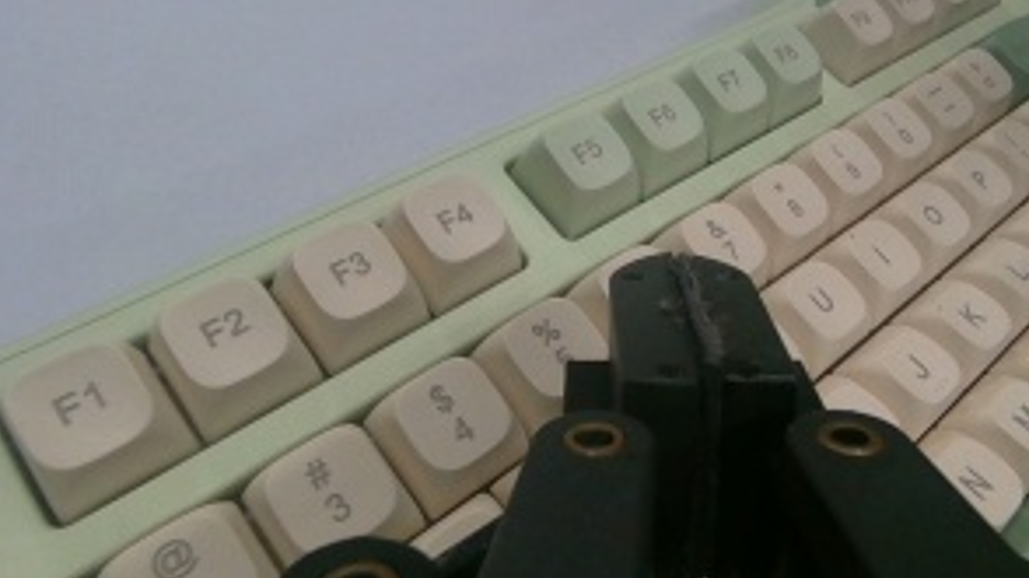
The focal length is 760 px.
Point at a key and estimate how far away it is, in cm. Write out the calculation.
Position in the image: (92, 422)
Opposite edges: (59, 360), (129, 485)
Span in pixels = √((129 - 59)² + (485 - 360)²) = 143 px
Actual span ≈ 1.8 cm
Depth = focal length · actual span / span in pixels = 760 · 1.8 / 143 = 9.6 cm
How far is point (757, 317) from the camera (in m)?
0.089
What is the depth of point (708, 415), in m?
0.079
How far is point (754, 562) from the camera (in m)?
0.082
